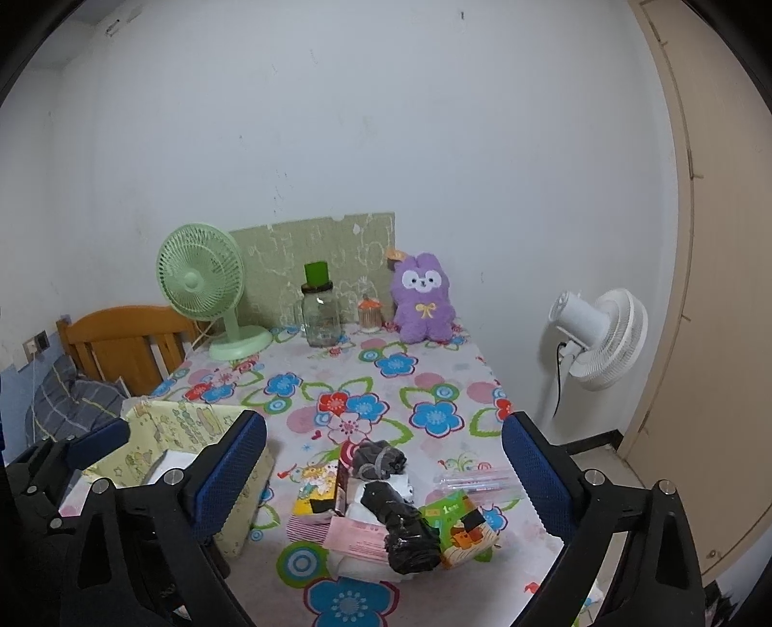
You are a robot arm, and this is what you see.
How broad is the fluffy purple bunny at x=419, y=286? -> 12.5 cm
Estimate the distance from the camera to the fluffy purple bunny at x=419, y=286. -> 66.2 cm
